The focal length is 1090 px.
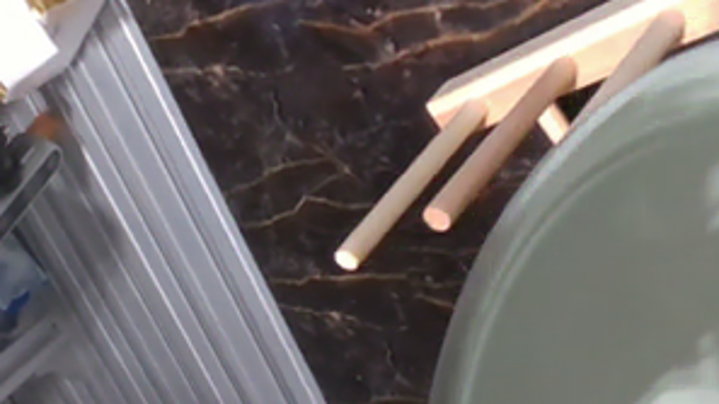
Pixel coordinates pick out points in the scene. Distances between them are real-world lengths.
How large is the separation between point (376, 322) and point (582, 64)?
217mm

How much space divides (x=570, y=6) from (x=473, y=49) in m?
0.047

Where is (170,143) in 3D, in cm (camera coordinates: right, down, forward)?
(-10.2, -3.2, 58.5)

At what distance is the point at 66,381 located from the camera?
0.842m

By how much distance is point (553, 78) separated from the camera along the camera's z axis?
0.389 m

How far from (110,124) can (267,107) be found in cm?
12.9

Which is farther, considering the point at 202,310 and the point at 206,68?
the point at 202,310

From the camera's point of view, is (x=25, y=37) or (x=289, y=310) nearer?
(x=25, y=37)

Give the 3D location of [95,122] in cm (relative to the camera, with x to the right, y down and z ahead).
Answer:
(-15.0, -4.6, 61.6)

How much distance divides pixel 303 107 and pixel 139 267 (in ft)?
0.724

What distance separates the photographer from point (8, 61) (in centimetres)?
51.0

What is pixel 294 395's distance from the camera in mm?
656

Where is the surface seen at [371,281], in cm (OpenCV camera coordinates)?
(0.6, 4.0, 55.1)

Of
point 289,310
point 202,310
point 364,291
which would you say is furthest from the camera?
point 202,310

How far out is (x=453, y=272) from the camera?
0.516 m

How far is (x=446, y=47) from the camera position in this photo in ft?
1.463

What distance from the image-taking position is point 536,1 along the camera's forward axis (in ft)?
1.353

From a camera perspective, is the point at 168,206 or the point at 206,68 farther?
the point at 168,206

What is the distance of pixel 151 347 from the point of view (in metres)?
0.729

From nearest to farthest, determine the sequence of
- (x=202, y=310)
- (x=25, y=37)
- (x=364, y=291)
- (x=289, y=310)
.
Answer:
(x=25, y=37) < (x=364, y=291) < (x=289, y=310) < (x=202, y=310)

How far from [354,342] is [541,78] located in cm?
23.9

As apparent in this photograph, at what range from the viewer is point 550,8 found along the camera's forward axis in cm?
41.1

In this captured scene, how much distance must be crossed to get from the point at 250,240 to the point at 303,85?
0.393ft
